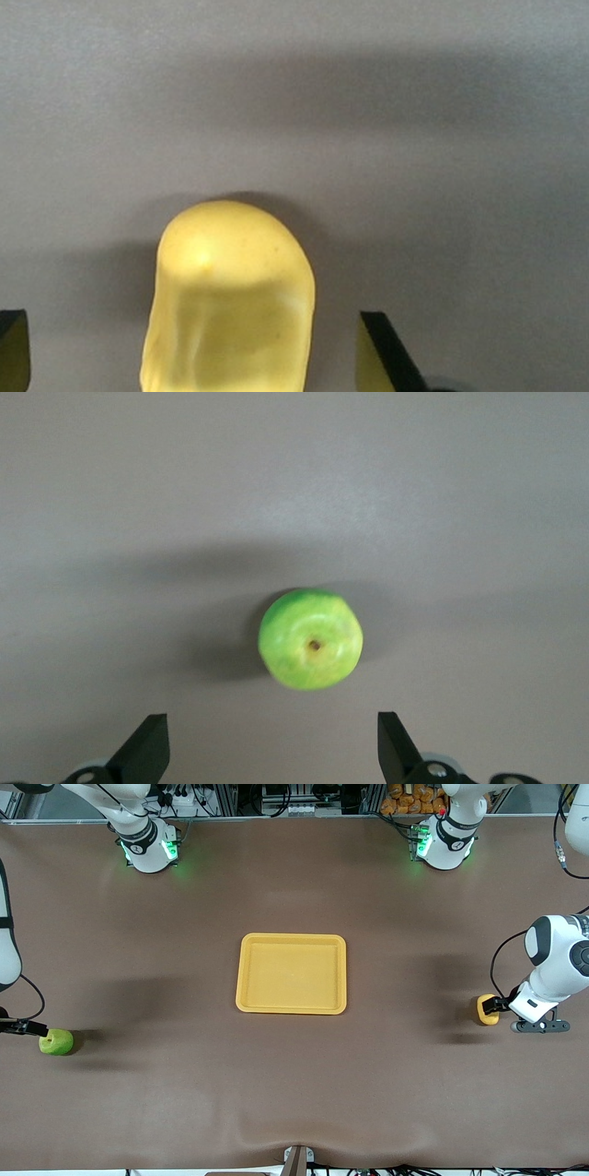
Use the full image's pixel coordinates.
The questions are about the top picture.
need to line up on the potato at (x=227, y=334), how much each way Translate 1.0 cm to the right and 0.4 cm up.
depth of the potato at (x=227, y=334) The camera is 16.6 cm from the potato at (x=227, y=334).
